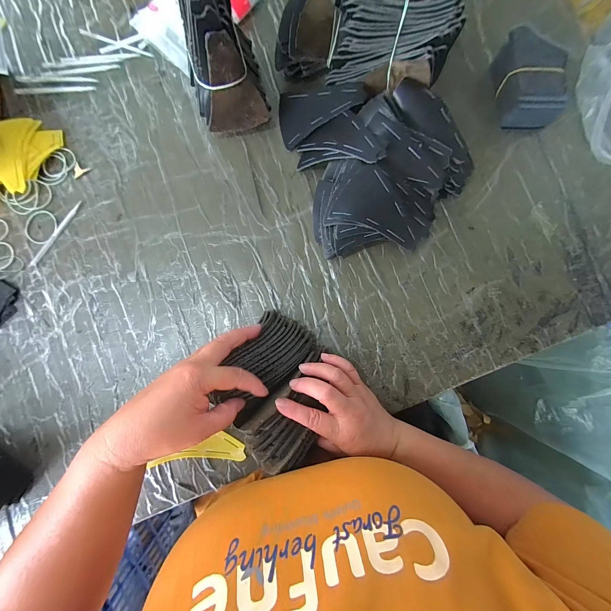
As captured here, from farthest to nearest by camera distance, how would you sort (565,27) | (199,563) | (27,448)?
(565,27), (27,448), (199,563)

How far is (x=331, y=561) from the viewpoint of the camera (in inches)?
7.11

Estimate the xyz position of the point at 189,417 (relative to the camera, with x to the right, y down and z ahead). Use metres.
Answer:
(-0.101, 0.097, 0.228)

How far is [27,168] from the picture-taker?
362 mm

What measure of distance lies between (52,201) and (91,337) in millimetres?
202

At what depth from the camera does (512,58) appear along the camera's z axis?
0.344m

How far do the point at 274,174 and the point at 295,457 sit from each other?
1.196 ft

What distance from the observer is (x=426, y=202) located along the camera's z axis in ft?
1.144

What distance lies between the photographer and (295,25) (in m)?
0.339

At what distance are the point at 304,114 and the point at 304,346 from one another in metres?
0.326

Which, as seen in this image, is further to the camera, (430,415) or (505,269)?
(430,415)

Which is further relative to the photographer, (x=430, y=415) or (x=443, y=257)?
(x=430, y=415)

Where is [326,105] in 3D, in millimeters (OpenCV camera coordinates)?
(28, -278, 366)

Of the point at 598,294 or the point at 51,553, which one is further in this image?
the point at 598,294

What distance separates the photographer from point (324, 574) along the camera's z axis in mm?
175

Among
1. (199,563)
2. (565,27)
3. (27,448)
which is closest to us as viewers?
(199,563)

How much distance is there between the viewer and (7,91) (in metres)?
0.381

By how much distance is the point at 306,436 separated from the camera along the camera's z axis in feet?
0.928

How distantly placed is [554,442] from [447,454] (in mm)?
491

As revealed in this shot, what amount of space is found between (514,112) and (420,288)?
0.865 ft

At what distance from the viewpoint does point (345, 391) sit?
289mm

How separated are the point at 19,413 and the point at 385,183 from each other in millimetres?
561

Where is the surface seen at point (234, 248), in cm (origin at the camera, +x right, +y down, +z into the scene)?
(-10.1, -8.1, 37.4)
